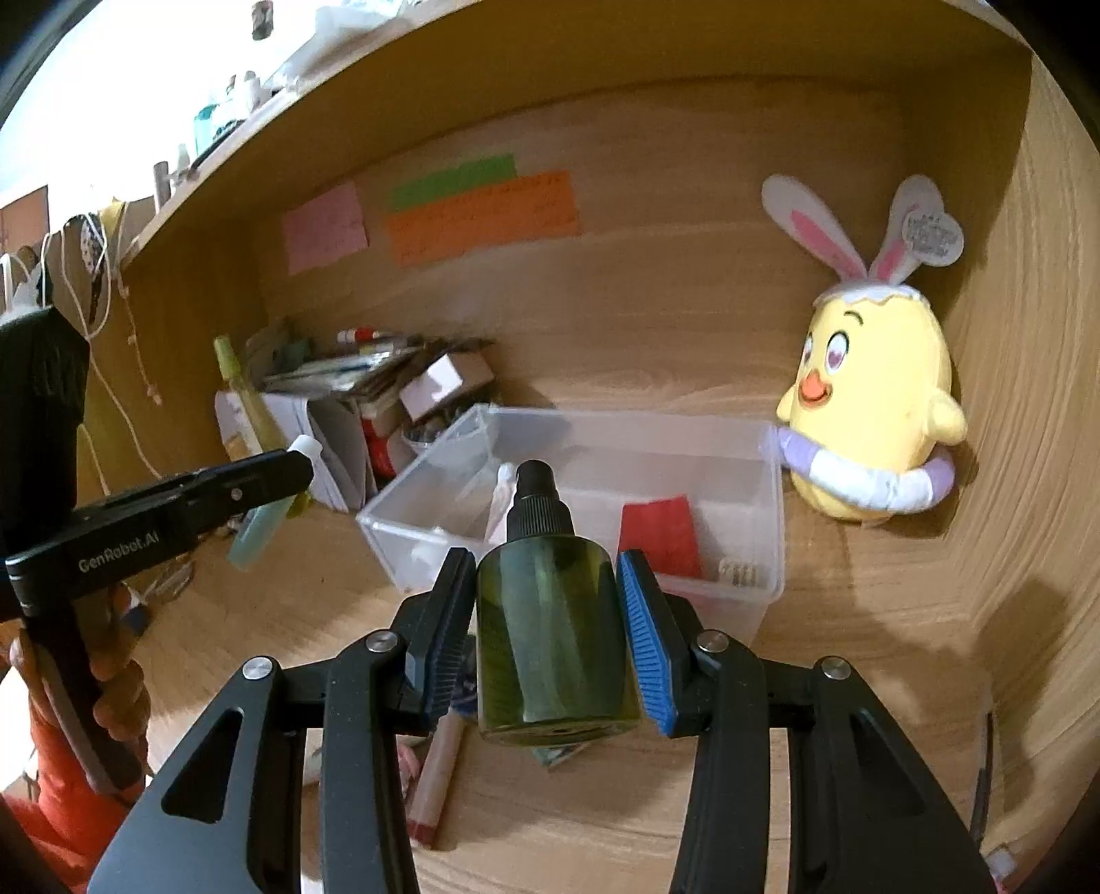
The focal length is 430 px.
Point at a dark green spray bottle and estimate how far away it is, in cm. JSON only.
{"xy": [555, 678], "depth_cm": 8.5}
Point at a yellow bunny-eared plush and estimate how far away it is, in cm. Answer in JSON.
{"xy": [868, 393], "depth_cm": 20.6}
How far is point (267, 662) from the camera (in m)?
0.065
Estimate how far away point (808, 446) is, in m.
0.237
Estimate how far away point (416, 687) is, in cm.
6.8
